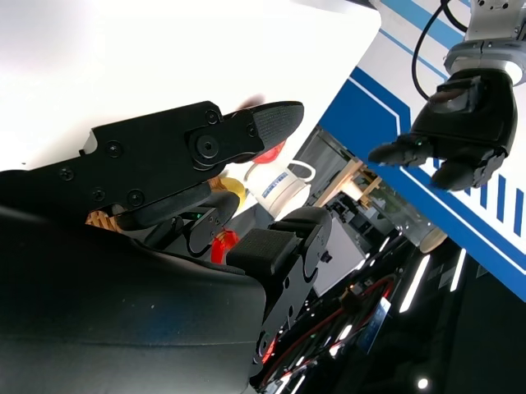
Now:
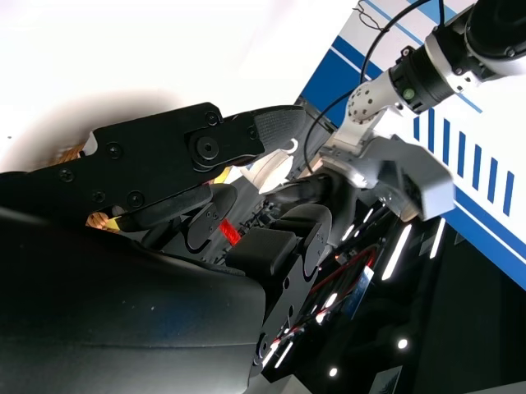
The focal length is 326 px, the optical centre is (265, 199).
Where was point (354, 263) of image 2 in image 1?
[370, 294]
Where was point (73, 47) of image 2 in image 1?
[92, 73]
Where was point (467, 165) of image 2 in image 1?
[490, 196]
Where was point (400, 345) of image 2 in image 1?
[420, 385]
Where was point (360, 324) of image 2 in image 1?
[376, 359]
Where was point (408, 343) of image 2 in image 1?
[428, 383]
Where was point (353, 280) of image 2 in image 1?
[369, 311]
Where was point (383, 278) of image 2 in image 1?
[401, 310]
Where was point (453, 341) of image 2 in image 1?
[478, 383]
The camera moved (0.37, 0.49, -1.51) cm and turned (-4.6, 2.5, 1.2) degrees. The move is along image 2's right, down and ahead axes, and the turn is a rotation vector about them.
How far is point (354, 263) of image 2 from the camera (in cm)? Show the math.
In image 1: (370, 294)
Lens distortion: small
Without the rotation = (370, 294) rotated by (4.6, -2.5, -1.2) degrees = (354, 263)
Disparity in x = 354 - 354 = 0 px, too small to triangulate
Depth ≈ 466.6 cm
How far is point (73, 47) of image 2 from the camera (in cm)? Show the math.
In image 1: (92, 73)
Lens distortion: small
Without the rotation = (92, 73) rotated by (4.6, -2.5, -1.2) degrees = (64, 42)
Disparity in x = 64 - 73 = -9 px, too small to triangulate
Depth ≈ 21.4 cm
